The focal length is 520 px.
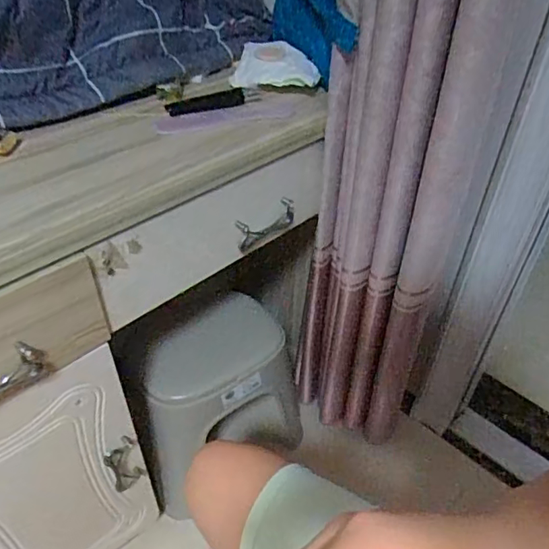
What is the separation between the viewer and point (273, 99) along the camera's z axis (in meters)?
0.79

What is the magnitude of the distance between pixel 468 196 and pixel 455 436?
0.60m

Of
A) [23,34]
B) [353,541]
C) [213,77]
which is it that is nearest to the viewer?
[353,541]

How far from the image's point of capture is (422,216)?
793 mm

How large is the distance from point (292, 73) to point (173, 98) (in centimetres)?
18.0

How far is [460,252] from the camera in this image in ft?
2.82

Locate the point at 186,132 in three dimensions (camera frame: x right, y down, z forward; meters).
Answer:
(-0.120, -0.193, 0.733)

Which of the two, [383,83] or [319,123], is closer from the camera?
[383,83]

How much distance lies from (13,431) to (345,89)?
62.0 cm

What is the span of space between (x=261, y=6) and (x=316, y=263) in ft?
1.37

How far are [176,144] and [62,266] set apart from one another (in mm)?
234

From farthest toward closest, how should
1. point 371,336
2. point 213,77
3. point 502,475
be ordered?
point 502,475, point 371,336, point 213,77

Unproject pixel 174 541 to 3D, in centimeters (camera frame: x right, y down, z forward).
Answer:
(-19.8, 53.5, 100.2)

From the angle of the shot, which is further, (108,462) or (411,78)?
(108,462)

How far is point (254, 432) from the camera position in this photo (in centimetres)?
115.3

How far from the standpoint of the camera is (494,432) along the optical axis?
1136mm

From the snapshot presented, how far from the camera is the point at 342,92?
74.2 centimetres

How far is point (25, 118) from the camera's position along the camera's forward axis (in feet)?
2.35

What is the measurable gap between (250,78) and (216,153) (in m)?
0.19

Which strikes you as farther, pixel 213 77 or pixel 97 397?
pixel 213 77

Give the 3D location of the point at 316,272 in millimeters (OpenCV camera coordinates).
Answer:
(76, -1, 920)

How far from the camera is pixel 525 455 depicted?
110.2 cm

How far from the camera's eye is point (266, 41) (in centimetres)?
87.4
